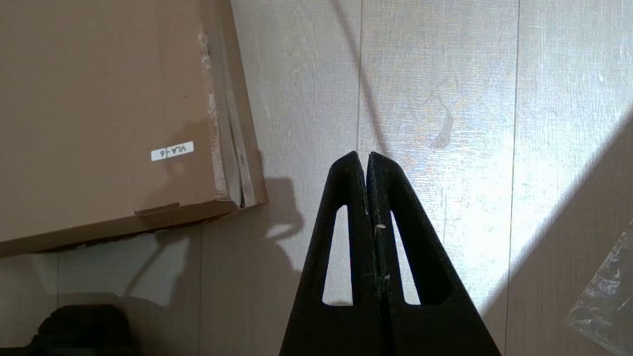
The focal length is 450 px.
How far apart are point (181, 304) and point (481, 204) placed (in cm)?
44.7

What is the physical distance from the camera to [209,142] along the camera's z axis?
1.443ft

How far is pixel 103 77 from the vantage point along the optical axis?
47.2 centimetres

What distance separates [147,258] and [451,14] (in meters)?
0.544

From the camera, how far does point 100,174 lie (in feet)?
1.470

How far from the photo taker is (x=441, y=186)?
0.626 m

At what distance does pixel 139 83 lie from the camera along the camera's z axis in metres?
0.465

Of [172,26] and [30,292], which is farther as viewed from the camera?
[30,292]

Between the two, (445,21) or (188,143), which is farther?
(445,21)

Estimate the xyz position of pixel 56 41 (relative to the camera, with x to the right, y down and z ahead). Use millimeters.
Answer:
(-276, -145, 489)

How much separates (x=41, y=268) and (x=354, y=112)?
1.659 feet

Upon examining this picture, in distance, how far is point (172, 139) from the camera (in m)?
0.446

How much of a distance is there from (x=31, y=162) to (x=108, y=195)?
91 millimetres

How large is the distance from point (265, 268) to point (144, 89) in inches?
11.74

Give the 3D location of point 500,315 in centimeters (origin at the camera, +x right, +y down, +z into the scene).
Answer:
(26.2, 19.6, 63.5)

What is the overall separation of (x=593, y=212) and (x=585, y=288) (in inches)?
4.32

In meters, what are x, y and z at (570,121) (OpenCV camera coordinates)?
(0.348, -0.077, 0.609)

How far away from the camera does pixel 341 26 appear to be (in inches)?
24.59

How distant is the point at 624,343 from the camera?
63.0 cm

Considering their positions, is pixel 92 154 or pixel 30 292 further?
pixel 30 292

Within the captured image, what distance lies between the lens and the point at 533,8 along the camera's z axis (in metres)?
0.603
